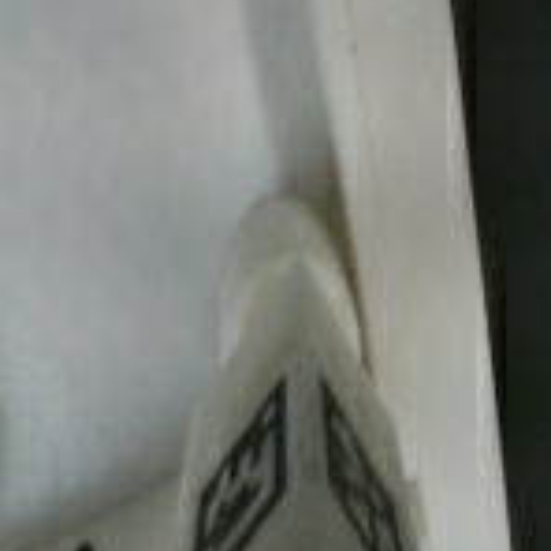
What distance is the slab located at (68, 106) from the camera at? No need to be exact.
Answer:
About 15 centimeters
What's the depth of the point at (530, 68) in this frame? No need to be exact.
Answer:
About 15 centimeters
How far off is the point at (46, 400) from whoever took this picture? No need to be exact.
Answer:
About 16 centimeters
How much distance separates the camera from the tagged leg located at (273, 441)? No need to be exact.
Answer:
About 9 centimeters
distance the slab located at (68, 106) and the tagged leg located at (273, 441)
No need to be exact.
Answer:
About 8 centimeters
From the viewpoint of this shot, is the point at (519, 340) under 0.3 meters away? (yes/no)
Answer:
Yes
